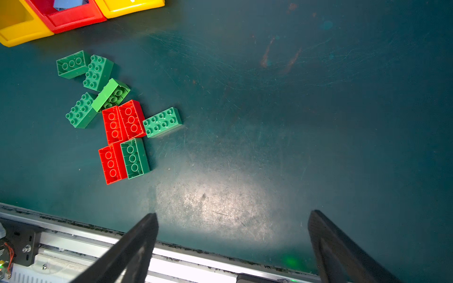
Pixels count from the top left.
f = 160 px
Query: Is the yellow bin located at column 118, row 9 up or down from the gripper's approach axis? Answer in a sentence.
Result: It's up.
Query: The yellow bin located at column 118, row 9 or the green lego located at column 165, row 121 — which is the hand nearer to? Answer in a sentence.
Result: The green lego is the closer one.
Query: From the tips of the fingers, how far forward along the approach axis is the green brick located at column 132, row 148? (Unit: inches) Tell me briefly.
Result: 8 inches forward.
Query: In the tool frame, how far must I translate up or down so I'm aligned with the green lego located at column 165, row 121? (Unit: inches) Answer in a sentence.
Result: Shift 1 inch down.
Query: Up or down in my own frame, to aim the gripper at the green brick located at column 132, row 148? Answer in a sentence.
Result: It's down.
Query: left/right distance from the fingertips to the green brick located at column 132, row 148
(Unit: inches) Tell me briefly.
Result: Maybe 7 inches to the left.
